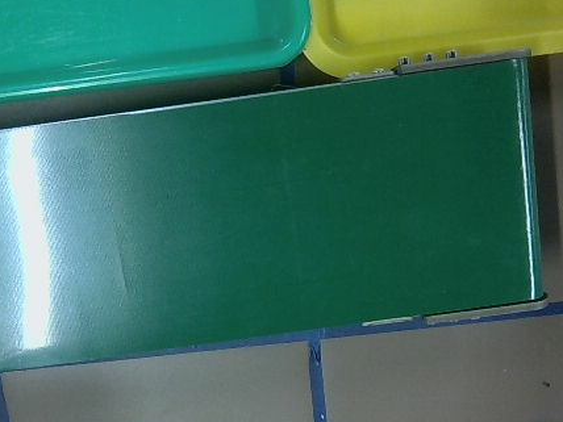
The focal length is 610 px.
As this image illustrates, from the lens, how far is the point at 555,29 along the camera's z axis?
15.64 inches

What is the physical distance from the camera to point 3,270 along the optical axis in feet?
1.248

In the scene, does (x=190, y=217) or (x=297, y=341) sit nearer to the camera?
(x=190, y=217)

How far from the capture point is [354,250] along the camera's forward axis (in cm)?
37.6

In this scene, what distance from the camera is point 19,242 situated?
1.240ft

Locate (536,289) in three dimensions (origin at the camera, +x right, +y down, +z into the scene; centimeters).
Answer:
(15.9, 4.9, 37.7)

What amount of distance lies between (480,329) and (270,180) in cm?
21.0

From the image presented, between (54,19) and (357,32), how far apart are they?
0.673 ft

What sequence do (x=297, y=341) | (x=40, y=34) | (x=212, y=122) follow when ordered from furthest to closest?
(x=297, y=341)
(x=40, y=34)
(x=212, y=122)

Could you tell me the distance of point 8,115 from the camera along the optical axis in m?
0.434

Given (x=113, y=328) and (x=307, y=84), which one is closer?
(x=113, y=328)

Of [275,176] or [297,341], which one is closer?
[275,176]

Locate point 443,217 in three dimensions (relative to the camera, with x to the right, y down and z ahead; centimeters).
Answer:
(9.9, 0.4, 37.1)

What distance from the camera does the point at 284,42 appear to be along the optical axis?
0.395m

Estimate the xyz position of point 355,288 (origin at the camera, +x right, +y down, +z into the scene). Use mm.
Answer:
(46, 48, 379)

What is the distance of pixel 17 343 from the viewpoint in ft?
1.270

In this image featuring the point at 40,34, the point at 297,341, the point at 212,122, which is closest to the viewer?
the point at 212,122

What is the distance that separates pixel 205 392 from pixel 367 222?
0.197 metres

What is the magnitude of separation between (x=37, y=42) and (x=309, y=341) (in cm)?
28.6

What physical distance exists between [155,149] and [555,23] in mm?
276

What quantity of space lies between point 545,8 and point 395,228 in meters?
0.189

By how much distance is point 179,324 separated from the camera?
0.384 meters

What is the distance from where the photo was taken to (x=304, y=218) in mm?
373
